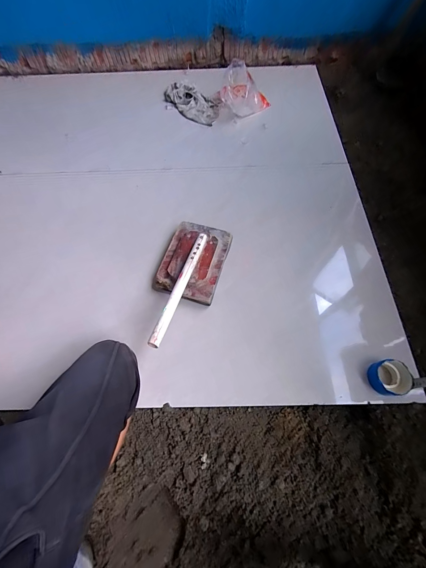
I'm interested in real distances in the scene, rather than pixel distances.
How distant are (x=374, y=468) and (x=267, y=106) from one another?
3.963 ft

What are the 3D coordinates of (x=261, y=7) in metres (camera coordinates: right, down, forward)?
(0.197, -1.113, 1.033)

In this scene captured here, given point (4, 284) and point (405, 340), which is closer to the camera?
point (405, 340)

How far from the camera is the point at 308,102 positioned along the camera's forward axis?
1.046 metres

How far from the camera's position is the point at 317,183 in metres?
0.856

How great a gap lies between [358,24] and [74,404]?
1.627 m

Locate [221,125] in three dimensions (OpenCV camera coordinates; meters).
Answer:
(0.034, -0.617, 1.007)

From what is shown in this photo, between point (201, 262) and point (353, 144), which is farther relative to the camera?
point (353, 144)

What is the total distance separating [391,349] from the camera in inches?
25.04

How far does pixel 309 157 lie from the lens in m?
0.916

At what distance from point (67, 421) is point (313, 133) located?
1133mm

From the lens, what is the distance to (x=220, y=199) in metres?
0.864

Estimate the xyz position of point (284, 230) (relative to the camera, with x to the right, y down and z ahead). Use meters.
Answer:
(0.217, -0.162, 0.788)

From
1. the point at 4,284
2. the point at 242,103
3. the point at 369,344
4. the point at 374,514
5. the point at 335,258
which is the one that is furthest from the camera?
the point at 242,103

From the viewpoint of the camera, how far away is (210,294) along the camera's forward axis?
676 mm

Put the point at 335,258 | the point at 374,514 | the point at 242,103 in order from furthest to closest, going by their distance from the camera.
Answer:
the point at 242,103, the point at 335,258, the point at 374,514

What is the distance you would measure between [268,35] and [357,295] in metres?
1.178

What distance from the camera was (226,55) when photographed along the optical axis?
3.770ft

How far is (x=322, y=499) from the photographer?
53.3cm

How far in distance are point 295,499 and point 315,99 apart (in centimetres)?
130.1

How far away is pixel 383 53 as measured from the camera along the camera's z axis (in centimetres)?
100.6

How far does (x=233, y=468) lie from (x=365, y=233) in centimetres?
70.5
